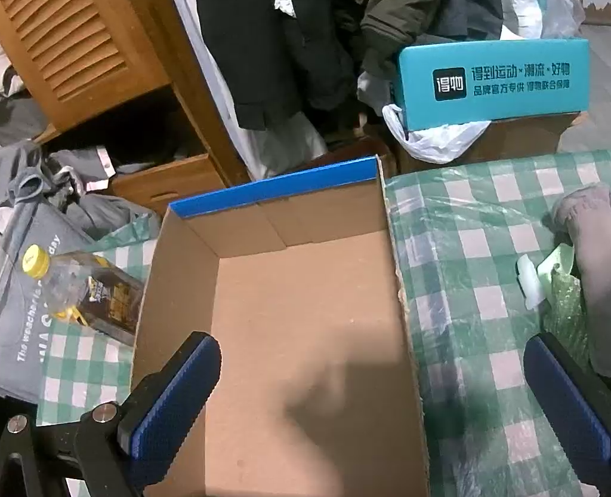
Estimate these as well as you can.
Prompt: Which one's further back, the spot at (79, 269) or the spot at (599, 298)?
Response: spot at (79, 269)

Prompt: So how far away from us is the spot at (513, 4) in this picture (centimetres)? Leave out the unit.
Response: 42.2

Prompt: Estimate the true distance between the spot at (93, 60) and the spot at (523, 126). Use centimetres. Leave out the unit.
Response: 85.3

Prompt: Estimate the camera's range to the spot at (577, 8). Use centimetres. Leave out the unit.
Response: 42.5

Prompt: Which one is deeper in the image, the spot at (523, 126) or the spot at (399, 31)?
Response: spot at (523, 126)

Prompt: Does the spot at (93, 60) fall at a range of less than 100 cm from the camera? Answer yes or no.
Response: Yes

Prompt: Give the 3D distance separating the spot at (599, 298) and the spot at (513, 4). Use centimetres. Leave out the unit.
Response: 49.2

